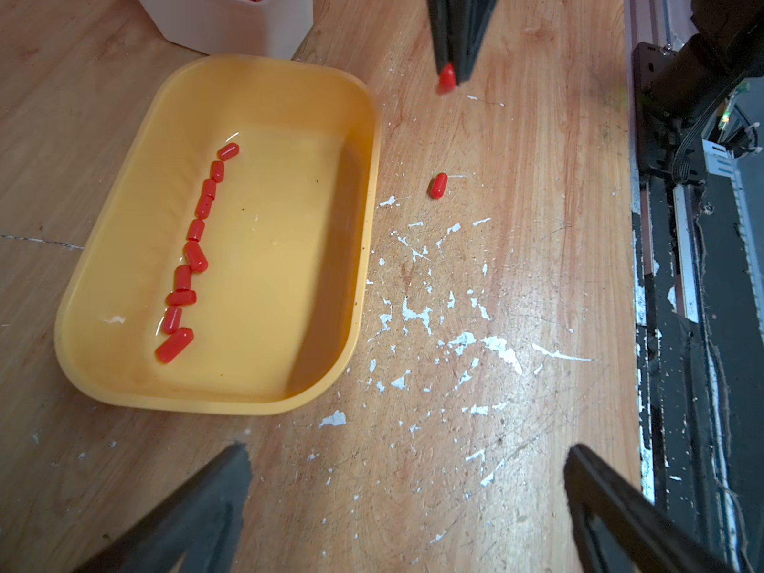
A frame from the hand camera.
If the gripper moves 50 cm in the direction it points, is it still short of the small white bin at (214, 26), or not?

No.

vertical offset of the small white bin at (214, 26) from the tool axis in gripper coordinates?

15.0 cm up.

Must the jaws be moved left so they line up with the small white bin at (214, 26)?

Yes.

